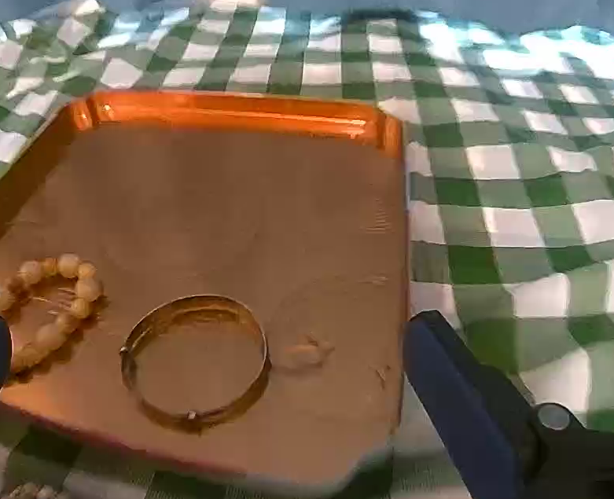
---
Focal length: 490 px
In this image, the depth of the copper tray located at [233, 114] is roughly 33.5 cm.
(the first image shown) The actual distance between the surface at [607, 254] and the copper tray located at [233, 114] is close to 26.6 cm.
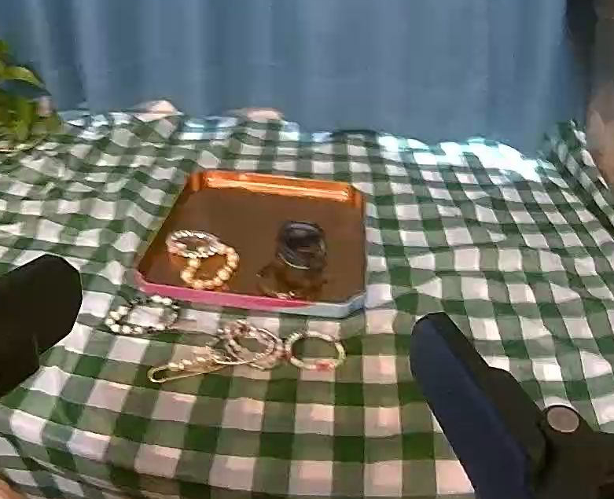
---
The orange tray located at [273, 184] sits 68.6 cm from the camera.
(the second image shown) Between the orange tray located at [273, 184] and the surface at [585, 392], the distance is 49.3 cm.
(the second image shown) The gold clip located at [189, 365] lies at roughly 42.9 cm from the camera.
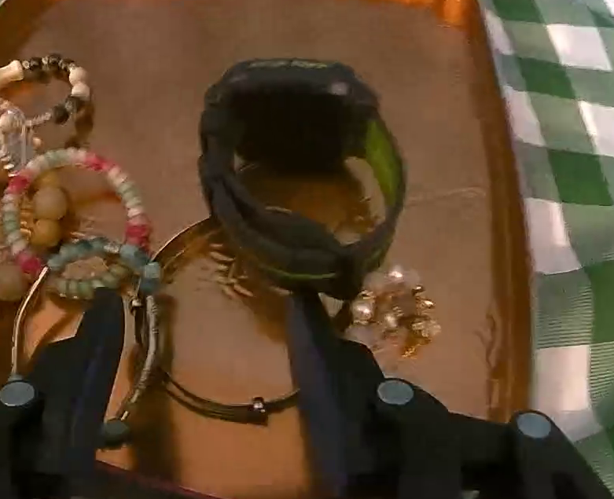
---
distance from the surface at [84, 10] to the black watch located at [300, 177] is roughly 17.1 cm
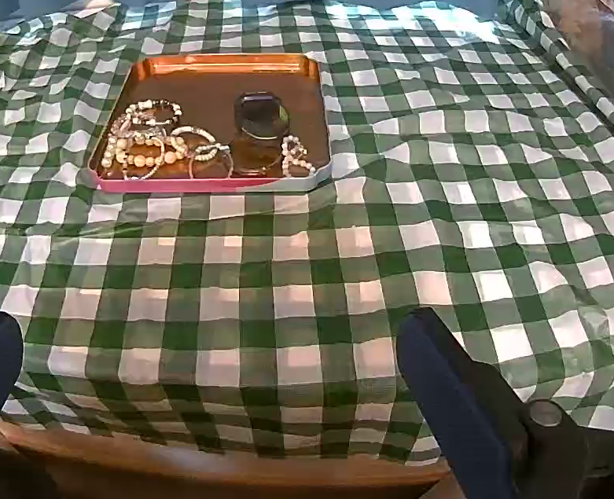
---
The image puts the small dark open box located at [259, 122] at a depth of 49.4 cm.
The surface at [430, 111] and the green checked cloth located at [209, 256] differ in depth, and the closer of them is the green checked cloth located at [209, 256].
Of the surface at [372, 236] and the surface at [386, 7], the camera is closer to the surface at [372, 236].
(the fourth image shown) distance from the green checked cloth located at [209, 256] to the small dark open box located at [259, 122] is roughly 16.6 cm
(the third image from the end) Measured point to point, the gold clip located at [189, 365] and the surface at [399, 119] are 54.7 cm apart.
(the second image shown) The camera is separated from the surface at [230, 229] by 60.5 cm.
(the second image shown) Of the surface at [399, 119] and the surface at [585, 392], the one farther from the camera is the surface at [399, 119].
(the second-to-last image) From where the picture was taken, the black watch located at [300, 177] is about 16.7 cm away.
